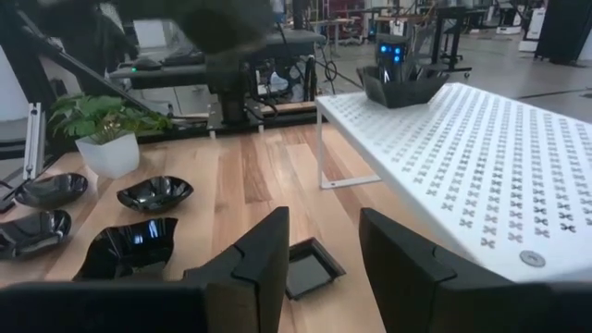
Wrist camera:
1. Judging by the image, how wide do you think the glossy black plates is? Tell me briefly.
A grasp on the glossy black plates requires a jaw opening of about 0.086 m.
